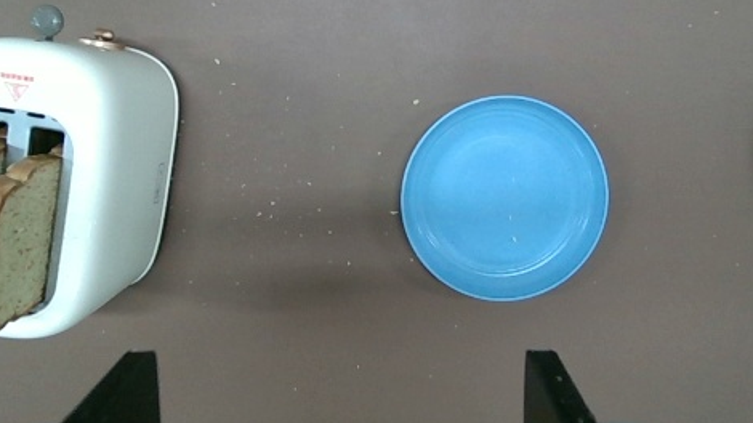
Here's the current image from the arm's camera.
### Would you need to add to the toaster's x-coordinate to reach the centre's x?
yes

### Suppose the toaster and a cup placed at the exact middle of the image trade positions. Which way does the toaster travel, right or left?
right

